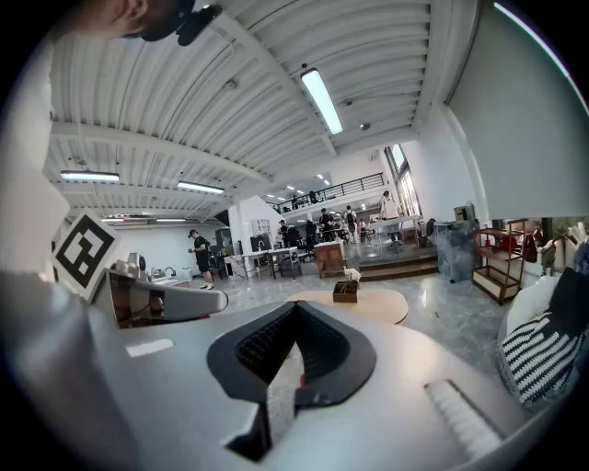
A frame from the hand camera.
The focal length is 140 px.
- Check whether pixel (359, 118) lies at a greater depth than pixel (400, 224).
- no
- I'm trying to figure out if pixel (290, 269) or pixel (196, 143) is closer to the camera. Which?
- pixel (196, 143)
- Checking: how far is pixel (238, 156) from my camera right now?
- approx. 2.50 m
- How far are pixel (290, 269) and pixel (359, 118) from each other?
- approx. 3.64 m
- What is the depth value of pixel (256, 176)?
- approx. 3.20 m
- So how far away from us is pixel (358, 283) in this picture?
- approx. 1.03 m
